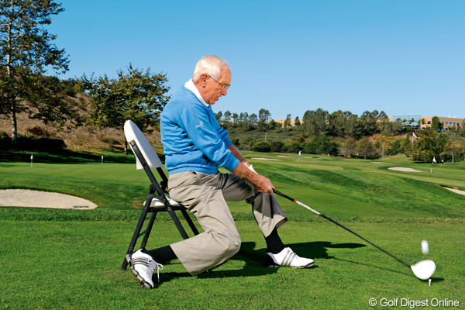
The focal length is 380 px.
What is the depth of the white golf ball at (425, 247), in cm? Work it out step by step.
Edges: (424, 239), (425, 254)
Real size: about 14.1 cm
Size in the image = sqrt((425 - 424)^2 + (254 - 239)^2) = 15 px
Depth = focal length * real size / size in the image = 380 * 14.1 / 15 = 357.2 cm
